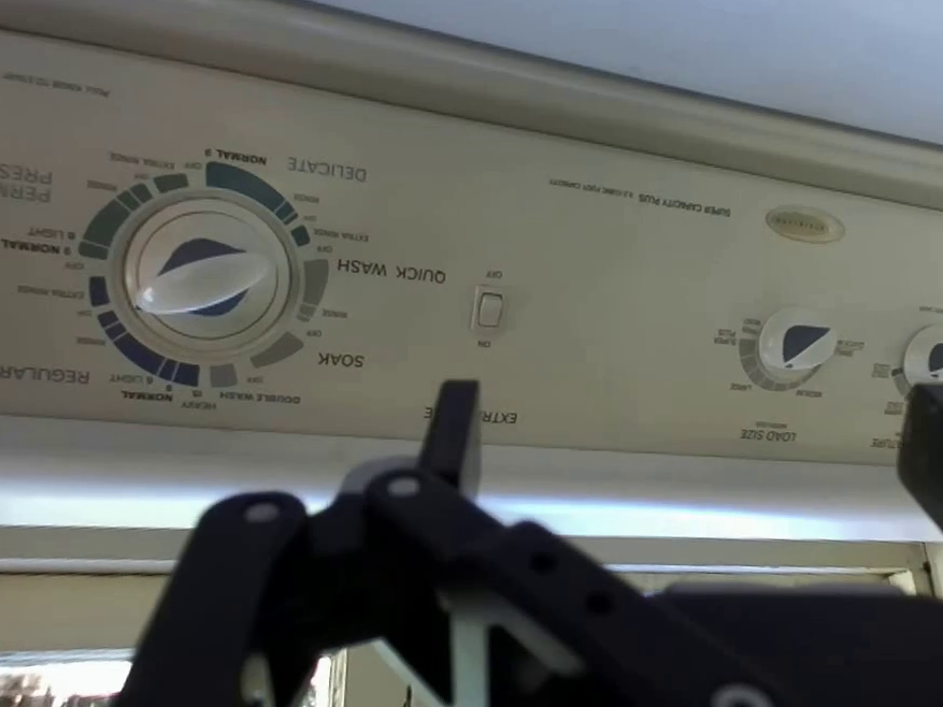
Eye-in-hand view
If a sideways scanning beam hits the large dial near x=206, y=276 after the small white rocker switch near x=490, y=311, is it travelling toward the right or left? Left.
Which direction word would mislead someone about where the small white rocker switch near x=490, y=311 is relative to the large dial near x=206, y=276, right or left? Left.
